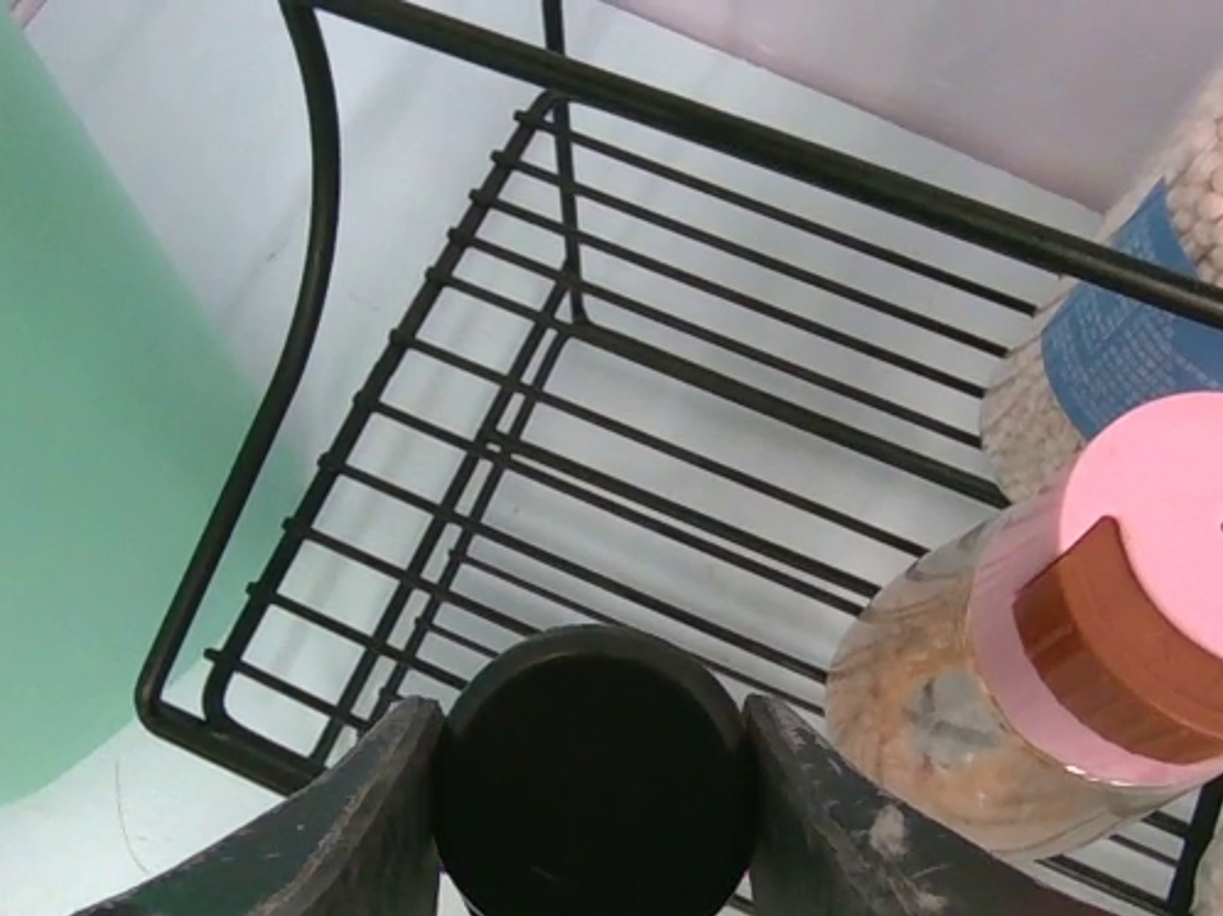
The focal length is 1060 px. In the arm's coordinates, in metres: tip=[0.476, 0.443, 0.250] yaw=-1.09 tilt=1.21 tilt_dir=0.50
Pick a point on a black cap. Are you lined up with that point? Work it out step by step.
Black cap: pixel (595, 774)
Spot straight below the gripper: (597, 715)
Offset right in the picture ≈ 0.001 m
Offset up in the picture ≈ -0.012 m
Picture right, in the arm's axes = (cos(yaw), sin(yaw)) = (cos(-1.09), sin(-1.09)) = (0.462, -0.887)
Picture up, in the arm's axes = (-sin(yaw), cos(yaw)) = (0.887, 0.462)
Move = offset right × picture right + offset up × picture up = 0.001 × (0.462, -0.887) + (-0.012) × (0.887, 0.462) = (-0.010, -0.006) m
Target = tip + move = (0.476, 0.443) + (-0.010, -0.006) = (0.466, 0.437) m
Distance to move = √((-0.010)² + (-0.006)²) = 0.012 m
Lined up (within 0.02 m)? 0.012 < 0.02, so yes
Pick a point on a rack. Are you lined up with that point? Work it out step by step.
Rack: pixel (595, 467)
Spot straight below the gripper: (597, 715)
Offset right in the picture ≈ -0.013 m
Offset up in the picture ≈ 0.138 m
Picture right, in the arm's axes = (cos(yaw), sin(yaw)) = (cos(-1.09), sin(-1.09)) = (0.462, -0.887)
Picture up, in the arm's axes = (-sin(yaw), cos(yaw)) = (0.887, 0.462)
Move = offset right × picture right + offset up × picture up = -0.013 × (0.462, -0.887) + 0.138 × (0.887, 0.462) = (0.116, 0.075) m
Target = tip + move = (0.476, 0.443) + (0.116, 0.075) = (0.592, 0.518) m
Distance to move = √(0.116² + 0.075²) = 0.138 m
Lined up (within 0.02 m)? 0.138 ≥ 0.02, so no
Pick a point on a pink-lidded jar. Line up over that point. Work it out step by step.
Pink-lidded jar: pixel (1167, 627)
Spot straight below the gripper: (597, 715)
Offset right in the picture ≈ 0.069 m
Offset up in the picture ≈ 0.006 m
Picture right, in the arm's axes = (cos(yaw), sin(yaw)) = (cos(-1.09), sin(-1.09)) = (0.462, -0.887)
Picture up, in the arm's axes = (-sin(yaw), cos(yaw)) = (0.887, 0.462)
Move = offset right × picture right + offset up × picture up = 0.069 × (0.462, -0.887) + 0.006 × (0.887, 0.462) = (0.037, -0.058) m
Target = tip + move = (0.476, 0.443) + (0.037, -0.058) = (0.513, 0.385) m
Distance to move = √(0.037² + (-0.058)²) = 0.069 m
Already lined up (within 0.02 m)? 0.069 ≥ 0.02, so no
